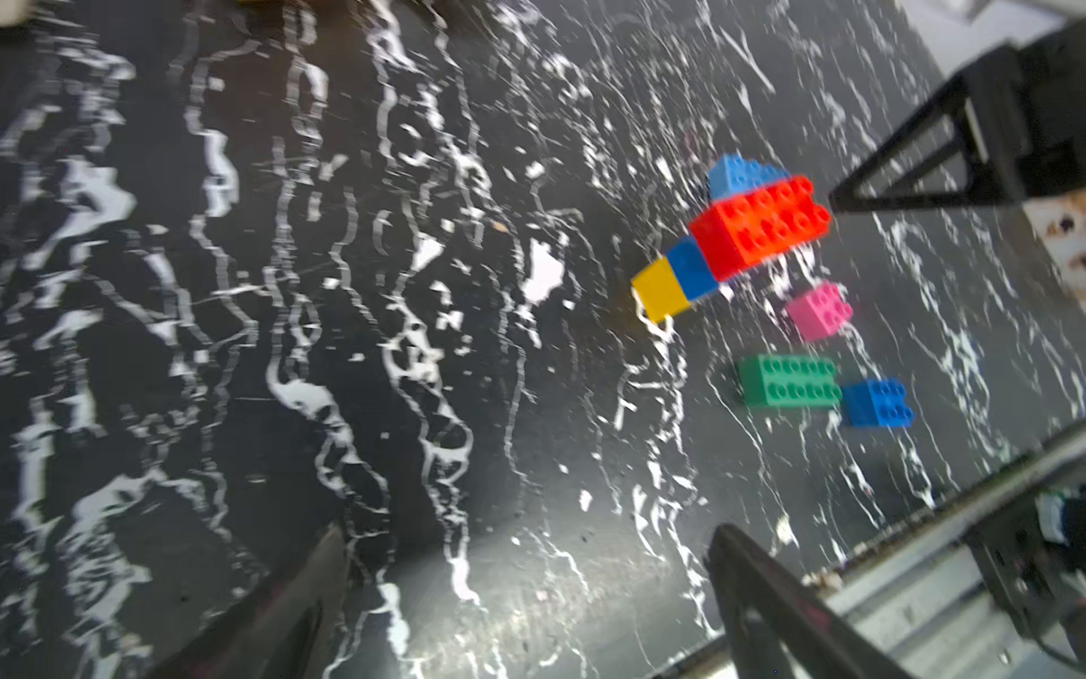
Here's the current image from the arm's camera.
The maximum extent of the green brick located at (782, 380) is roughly 67 millimetres.
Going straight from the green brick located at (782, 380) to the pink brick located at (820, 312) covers 70 millimetres.
